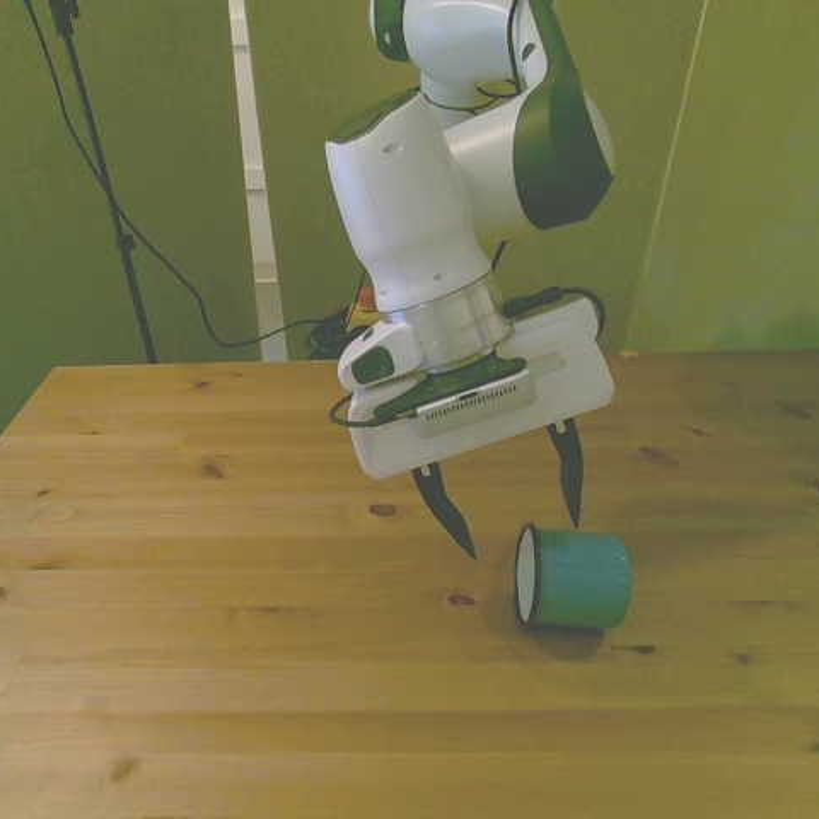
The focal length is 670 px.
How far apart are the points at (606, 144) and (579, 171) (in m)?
0.031
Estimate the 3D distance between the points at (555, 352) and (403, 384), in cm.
11.1
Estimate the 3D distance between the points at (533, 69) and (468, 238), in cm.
16.2
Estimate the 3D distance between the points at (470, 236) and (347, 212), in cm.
8.5
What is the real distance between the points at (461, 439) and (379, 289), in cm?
13.1
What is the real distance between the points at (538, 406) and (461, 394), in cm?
5.7
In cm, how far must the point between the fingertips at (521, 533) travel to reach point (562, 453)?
8.3
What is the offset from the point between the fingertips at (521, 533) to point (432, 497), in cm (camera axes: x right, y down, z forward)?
-7.5, -3.2, -1.6
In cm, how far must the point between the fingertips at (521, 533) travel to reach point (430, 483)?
9.1
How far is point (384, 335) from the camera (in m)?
0.478
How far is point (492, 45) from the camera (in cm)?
58.3
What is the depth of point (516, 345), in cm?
48.0
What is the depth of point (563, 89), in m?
0.459
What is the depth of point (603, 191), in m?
0.476
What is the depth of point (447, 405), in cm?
50.2
